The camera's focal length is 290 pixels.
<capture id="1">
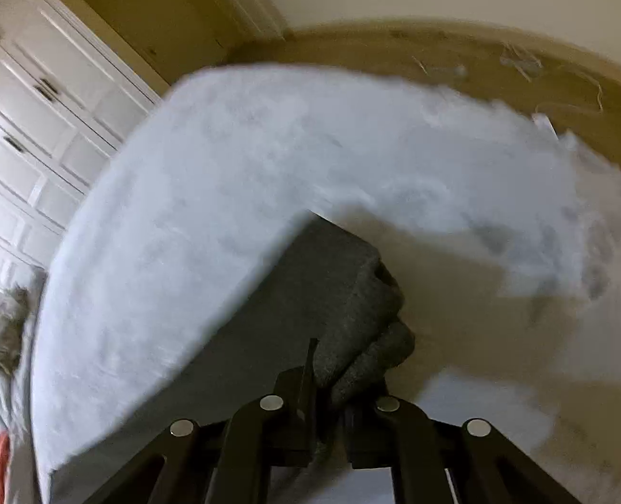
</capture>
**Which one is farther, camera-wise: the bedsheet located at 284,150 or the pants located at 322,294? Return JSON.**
{"result": "bedsheet"}

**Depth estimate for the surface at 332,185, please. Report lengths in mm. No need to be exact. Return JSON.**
{"result_mm": 204}

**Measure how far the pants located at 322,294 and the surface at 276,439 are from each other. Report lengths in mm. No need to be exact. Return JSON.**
{"result_mm": 98}

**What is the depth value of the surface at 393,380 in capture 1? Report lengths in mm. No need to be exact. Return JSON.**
{"result_mm": 120}

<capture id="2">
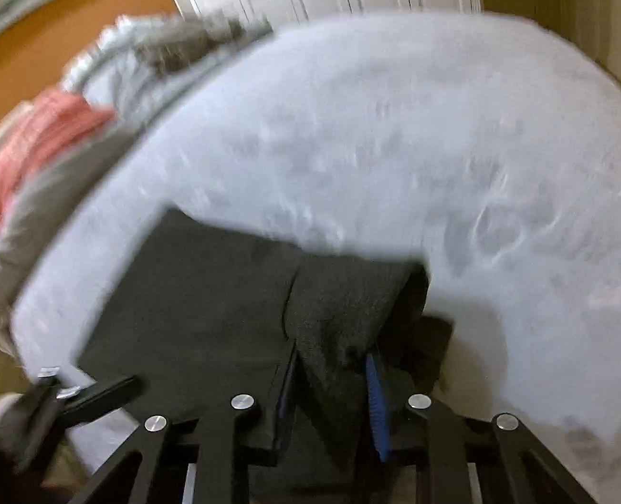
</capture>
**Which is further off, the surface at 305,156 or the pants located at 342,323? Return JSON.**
{"result": "surface at 305,156"}

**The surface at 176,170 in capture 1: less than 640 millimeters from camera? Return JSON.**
{"result": true}

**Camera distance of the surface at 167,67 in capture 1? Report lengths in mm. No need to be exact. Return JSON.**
{"result_mm": 2780}

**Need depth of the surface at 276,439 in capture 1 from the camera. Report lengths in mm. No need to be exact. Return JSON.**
{"result_mm": 64}

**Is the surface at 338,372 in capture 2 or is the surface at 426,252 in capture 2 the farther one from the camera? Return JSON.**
{"result": "surface at 426,252 in capture 2"}

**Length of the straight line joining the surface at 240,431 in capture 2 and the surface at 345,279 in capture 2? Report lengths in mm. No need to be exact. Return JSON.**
{"result_mm": 96}

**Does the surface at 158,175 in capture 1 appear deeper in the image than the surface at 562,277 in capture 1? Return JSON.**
{"result": true}

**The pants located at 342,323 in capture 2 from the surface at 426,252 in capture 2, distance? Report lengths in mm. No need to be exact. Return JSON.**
{"result_mm": 117}

